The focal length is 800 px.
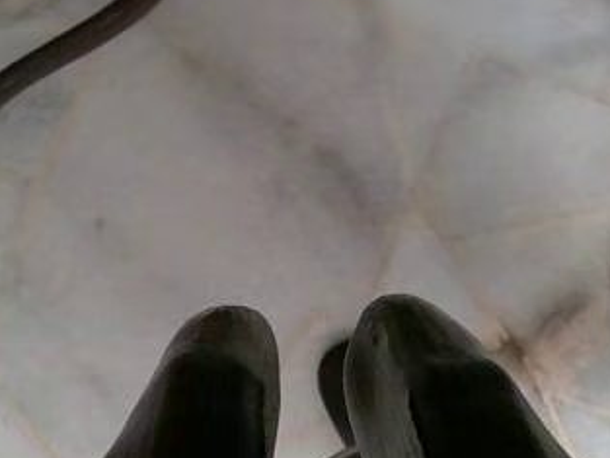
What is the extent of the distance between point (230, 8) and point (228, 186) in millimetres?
153

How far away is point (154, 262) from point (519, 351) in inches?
12.37

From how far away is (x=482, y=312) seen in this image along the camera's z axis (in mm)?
656

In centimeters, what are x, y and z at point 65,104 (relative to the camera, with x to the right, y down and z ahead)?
(-21.2, -11.0, 69.3)

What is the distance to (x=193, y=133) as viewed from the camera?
26.98 inches

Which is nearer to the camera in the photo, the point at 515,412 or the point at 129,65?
the point at 515,412

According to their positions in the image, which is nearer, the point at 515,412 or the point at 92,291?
the point at 515,412

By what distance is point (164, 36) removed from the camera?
0.692m

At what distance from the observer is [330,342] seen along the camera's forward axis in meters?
0.662

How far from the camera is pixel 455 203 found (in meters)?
0.666

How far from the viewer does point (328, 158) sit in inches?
26.61

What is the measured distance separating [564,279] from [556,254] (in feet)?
0.071

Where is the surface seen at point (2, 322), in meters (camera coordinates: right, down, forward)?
(-0.268, 0.083, 0.680)

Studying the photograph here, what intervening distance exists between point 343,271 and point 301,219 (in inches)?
2.26

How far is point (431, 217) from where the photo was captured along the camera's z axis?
66.6cm

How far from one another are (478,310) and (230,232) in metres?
0.216

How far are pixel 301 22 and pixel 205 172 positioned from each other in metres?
0.151

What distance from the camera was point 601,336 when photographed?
650 millimetres

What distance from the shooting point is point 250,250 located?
67.4cm

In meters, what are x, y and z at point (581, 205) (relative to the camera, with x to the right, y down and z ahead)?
(0.224, -0.018, 0.661)
